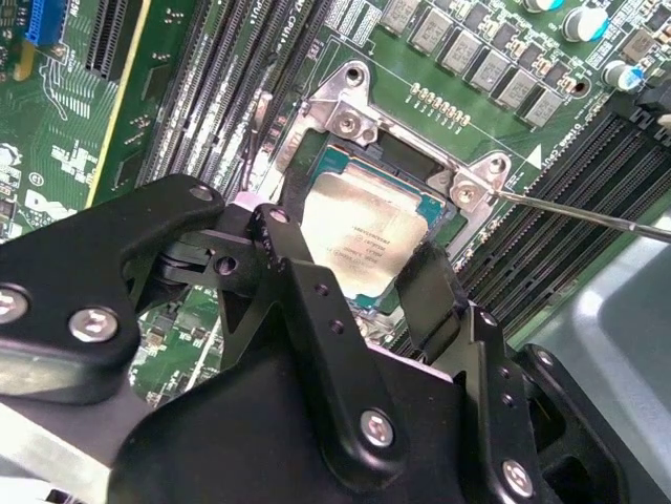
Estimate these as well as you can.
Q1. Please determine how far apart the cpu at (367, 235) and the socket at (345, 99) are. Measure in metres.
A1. 0.047

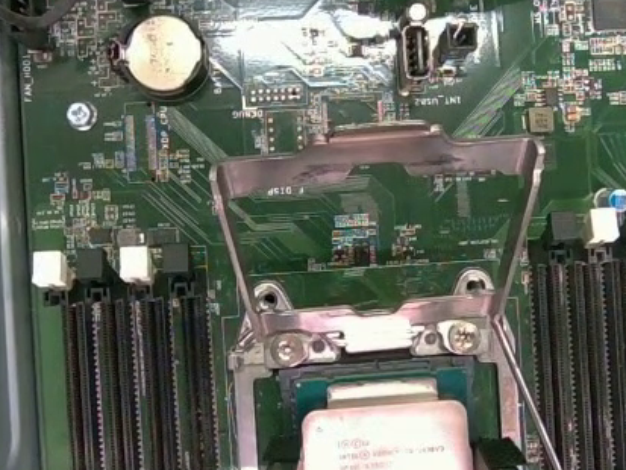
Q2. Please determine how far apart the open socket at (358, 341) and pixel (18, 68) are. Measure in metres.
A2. 0.117

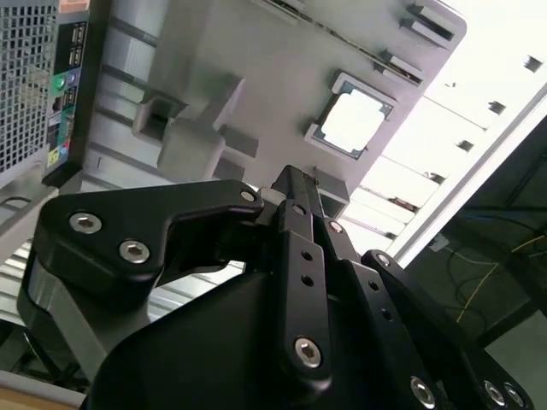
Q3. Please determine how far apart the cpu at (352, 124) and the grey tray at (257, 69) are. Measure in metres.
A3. 0.093

